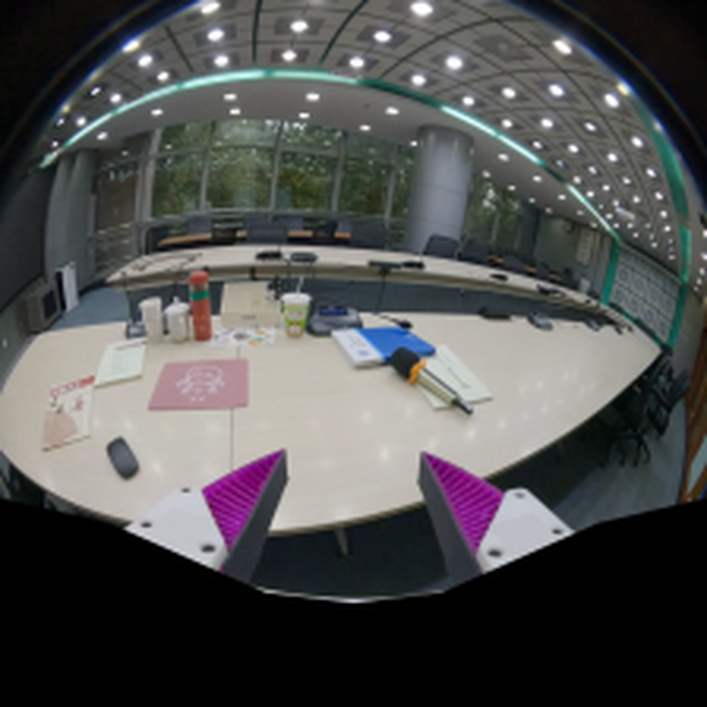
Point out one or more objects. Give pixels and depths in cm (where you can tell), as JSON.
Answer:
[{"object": "pale round table", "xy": [332, 411], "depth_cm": 61.1}, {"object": "small dark mouse", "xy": [124, 456]}, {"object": "pink mouse mat", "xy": [203, 383], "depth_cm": 62.4}, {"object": "blue book", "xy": [386, 342], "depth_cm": 89.2}, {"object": "cup", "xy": [295, 310], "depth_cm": 84.0}]

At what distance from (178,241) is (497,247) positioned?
807.9 cm

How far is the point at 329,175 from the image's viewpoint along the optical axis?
4747 millimetres

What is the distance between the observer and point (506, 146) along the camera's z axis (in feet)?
11.150

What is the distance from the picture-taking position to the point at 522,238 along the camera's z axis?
7.498 metres

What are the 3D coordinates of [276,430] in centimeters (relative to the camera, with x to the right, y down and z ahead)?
(-15.9, 16.0, 53.6)

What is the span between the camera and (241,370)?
69.6 cm

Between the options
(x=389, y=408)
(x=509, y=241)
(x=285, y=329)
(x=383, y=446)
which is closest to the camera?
(x=383, y=446)

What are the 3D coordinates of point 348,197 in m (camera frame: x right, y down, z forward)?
(-0.109, -3.245, 5.128)

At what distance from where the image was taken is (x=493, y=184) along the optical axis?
607.6cm

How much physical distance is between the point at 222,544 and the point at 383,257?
2.637 meters

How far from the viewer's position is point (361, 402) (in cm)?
65.5

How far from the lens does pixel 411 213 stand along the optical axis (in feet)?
13.591

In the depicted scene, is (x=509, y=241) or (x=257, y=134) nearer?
(x=257, y=134)

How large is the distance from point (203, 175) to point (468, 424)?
18.521ft

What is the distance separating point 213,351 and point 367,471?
0.575 m

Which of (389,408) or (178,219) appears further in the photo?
(178,219)

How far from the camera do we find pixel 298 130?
398.6 cm
